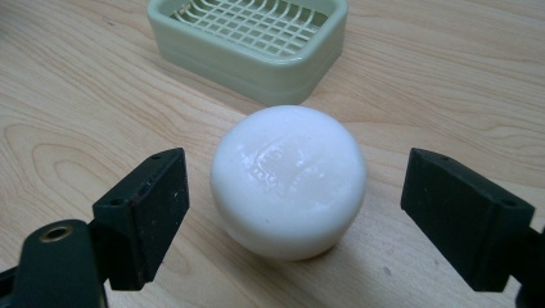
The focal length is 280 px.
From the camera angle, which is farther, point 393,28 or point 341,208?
point 393,28

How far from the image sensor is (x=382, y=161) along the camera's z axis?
0.15 m

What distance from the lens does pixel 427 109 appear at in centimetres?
16.9

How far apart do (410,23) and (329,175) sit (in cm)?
17.8

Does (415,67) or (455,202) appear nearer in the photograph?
(455,202)

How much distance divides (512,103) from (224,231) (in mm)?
188

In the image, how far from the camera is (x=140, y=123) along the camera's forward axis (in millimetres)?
171

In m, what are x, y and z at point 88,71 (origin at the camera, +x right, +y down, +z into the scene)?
(-0.132, -0.061, 0.200)

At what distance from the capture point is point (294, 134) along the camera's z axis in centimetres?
11.7

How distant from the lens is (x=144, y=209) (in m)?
0.07

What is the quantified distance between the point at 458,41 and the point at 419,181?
0.17 metres

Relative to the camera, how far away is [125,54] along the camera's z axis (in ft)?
0.68

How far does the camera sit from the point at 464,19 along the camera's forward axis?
0.715 ft

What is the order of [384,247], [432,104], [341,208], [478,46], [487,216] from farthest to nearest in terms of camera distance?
[478,46]
[432,104]
[384,247]
[341,208]
[487,216]

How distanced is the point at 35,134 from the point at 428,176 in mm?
212

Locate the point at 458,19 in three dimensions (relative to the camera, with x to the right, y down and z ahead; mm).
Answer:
(147, -107, 218)

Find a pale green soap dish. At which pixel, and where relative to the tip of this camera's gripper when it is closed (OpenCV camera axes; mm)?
(257, 39), offset (-18, -86, 74)

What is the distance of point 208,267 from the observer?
0.12 metres
